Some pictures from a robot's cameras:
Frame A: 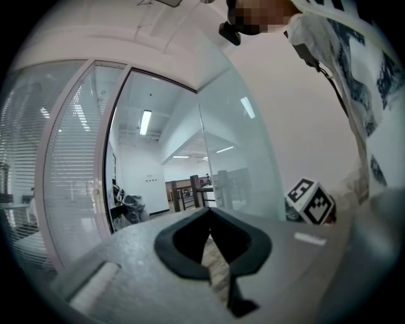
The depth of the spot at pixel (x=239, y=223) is 66 mm.
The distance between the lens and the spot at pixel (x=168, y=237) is 50 mm.
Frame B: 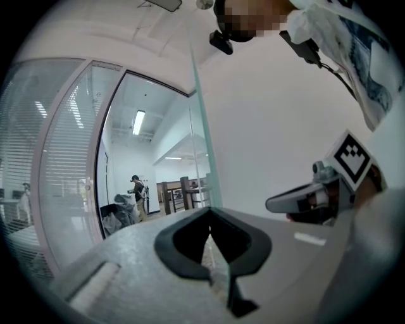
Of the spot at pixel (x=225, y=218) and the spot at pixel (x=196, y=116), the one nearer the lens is the spot at pixel (x=225, y=218).
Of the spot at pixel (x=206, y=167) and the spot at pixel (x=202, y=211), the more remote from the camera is the spot at pixel (x=206, y=167).
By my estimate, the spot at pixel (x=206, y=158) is 1016 mm from the camera.
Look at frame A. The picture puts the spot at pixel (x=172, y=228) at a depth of 59 mm.
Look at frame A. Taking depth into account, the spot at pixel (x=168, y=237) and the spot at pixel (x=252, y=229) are 59 mm apart.
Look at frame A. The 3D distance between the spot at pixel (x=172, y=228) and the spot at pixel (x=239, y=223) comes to 52 mm.
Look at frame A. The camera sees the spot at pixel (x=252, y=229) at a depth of 56 mm.
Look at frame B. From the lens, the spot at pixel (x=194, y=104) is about 1115 mm away.
